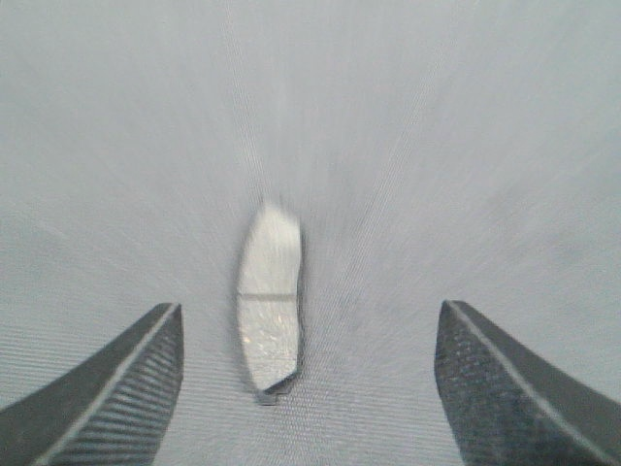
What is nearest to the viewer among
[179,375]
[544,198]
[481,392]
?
[481,392]

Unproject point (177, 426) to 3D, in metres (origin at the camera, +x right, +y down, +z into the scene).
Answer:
(-0.073, 0.115, 0.267)

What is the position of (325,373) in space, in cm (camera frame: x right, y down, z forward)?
(0.9, 9.0, 27.7)

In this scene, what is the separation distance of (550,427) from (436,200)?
0.823 feet

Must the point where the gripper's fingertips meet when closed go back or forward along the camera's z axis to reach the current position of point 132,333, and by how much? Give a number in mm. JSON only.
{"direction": "back", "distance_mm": 22}

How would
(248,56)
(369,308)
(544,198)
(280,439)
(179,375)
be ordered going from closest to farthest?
(179,375) → (280,439) → (369,308) → (544,198) → (248,56)

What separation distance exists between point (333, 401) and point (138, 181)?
0.596 ft

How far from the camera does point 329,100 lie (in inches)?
13.16

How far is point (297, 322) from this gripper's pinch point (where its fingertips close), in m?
0.161

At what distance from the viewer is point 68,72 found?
33.3cm

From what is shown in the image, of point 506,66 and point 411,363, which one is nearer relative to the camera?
point 411,363

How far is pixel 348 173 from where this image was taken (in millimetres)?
317

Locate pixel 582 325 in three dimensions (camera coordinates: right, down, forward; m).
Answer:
(0.164, 0.065, 0.292)

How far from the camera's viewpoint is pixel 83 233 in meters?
0.298

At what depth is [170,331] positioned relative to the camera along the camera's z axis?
0.108 m

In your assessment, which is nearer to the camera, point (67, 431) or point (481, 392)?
point (67, 431)

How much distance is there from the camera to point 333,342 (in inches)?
11.13

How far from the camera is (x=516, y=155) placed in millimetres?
326

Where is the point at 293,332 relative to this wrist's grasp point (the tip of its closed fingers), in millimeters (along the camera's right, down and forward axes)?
(-10, 36, 156)

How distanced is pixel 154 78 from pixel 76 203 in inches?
3.98

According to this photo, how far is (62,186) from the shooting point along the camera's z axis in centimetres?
30.7

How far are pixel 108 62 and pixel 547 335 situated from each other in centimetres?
33.8

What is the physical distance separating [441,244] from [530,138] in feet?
0.332

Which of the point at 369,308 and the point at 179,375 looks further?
the point at 369,308

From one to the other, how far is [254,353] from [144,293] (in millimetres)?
76

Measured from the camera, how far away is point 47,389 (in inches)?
3.09

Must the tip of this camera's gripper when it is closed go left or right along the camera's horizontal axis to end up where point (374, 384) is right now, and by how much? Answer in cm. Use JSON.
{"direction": "right", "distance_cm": 3.7}
